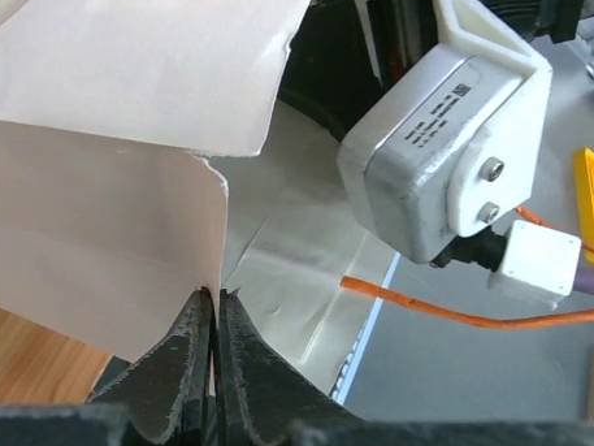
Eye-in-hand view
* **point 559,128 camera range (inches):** 27.2
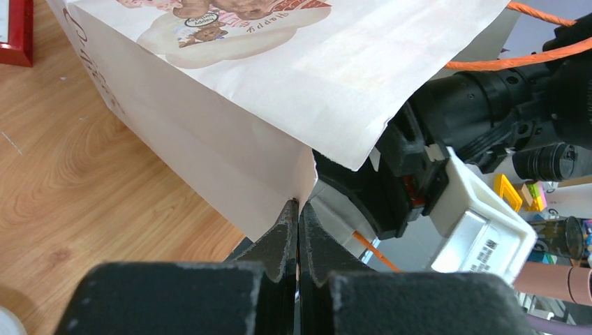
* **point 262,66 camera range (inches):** 5.1
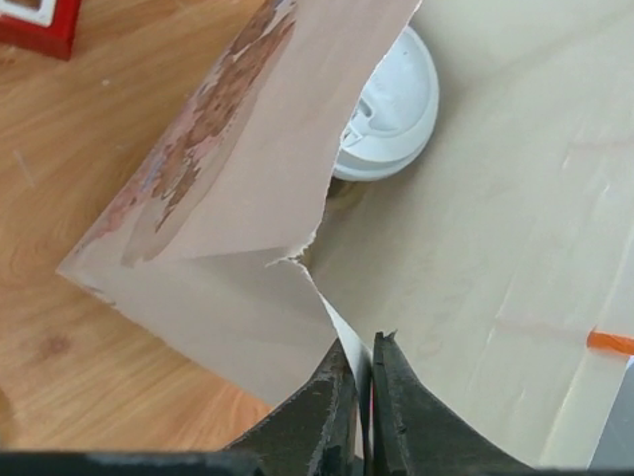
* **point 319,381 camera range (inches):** 4.2
